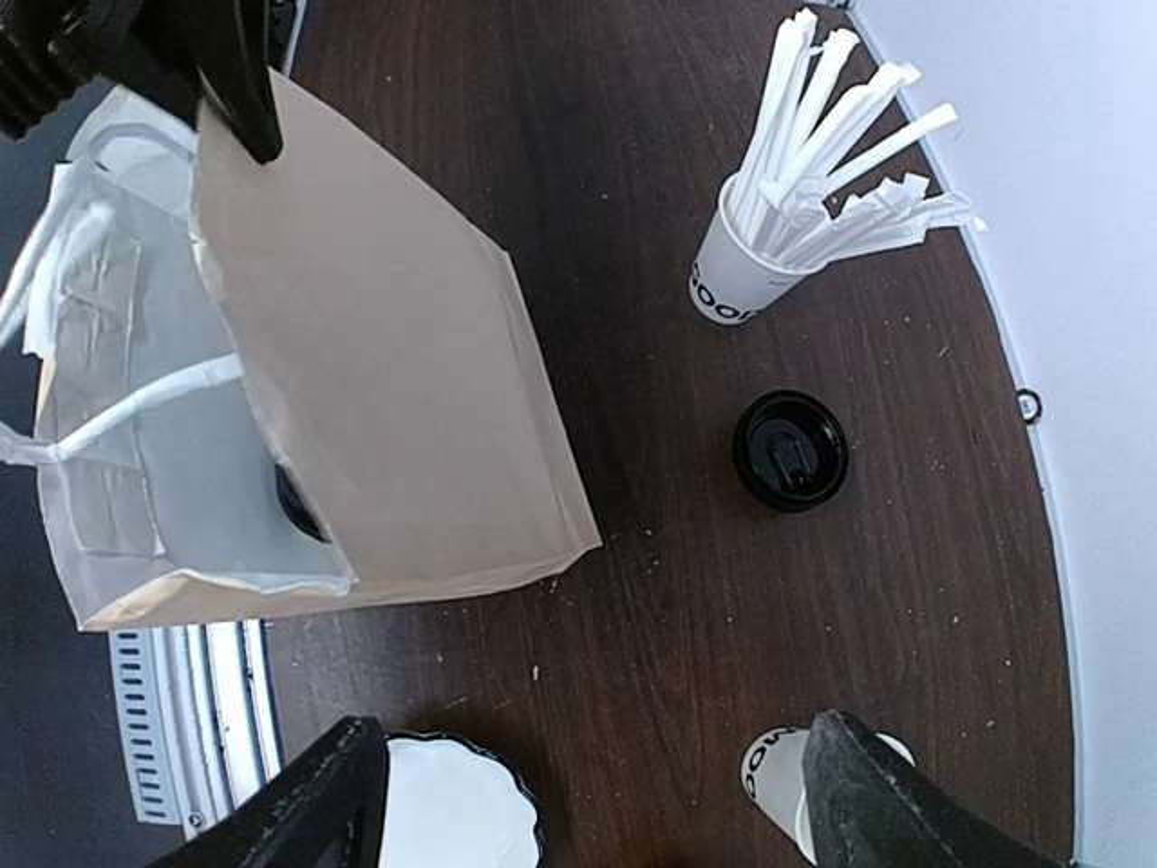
**Can you estimate how wide the black lid at column 789, row 443 actually is? Tell me briefly.**
Probably around 88 mm.

